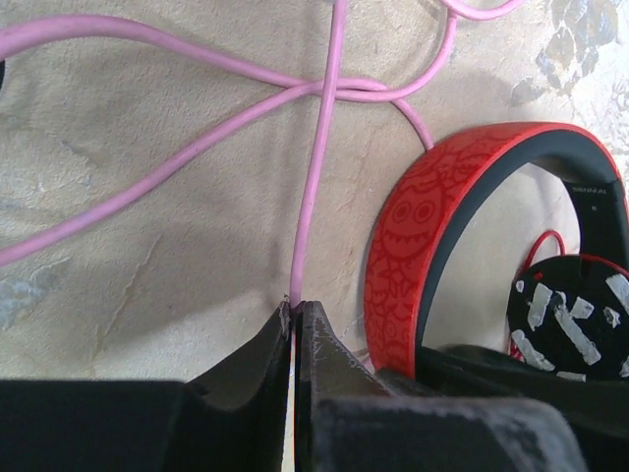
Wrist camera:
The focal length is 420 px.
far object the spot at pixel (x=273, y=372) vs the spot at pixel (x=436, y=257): the spot at pixel (x=436, y=257)
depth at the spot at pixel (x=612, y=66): 0.273 m
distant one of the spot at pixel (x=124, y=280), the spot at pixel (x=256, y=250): the spot at pixel (x=256, y=250)
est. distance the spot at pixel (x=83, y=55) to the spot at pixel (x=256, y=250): 0.080 m
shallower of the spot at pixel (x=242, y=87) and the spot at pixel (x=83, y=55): the spot at pixel (x=83, y=55)
